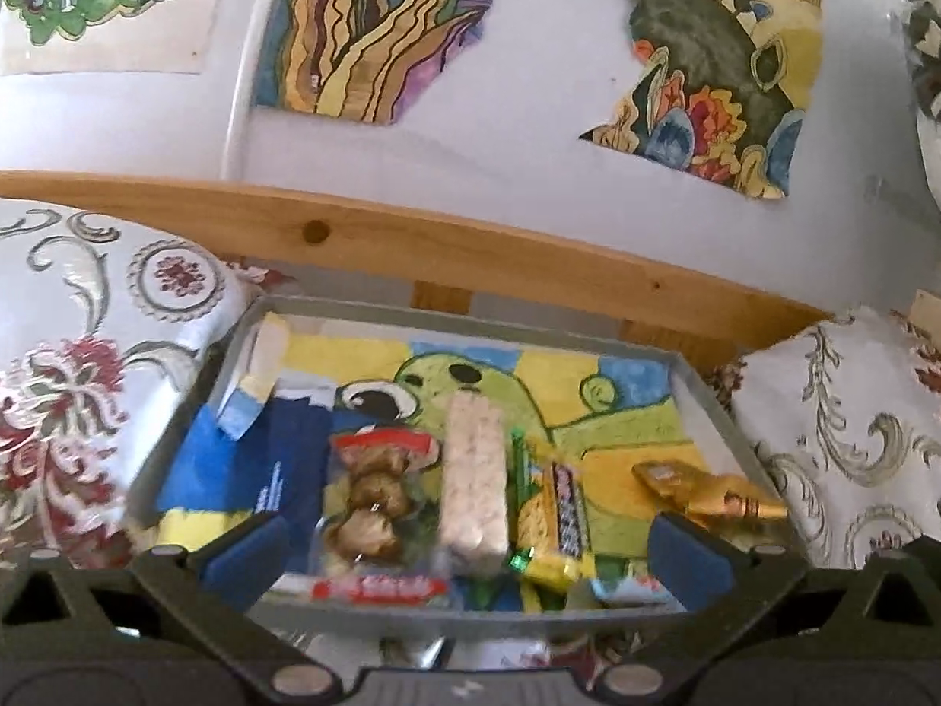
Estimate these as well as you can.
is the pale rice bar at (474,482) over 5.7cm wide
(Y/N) N
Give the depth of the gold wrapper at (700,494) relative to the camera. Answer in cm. The depth is 30.9cm.
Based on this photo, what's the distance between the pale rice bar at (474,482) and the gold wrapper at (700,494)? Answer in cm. Close to 13.5cm.
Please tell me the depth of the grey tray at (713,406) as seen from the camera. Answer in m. 0.417m, roughly.
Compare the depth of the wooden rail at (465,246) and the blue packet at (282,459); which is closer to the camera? It looks like the blue packet is nearer.
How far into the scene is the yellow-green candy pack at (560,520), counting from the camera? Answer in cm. Around 29.8cm.
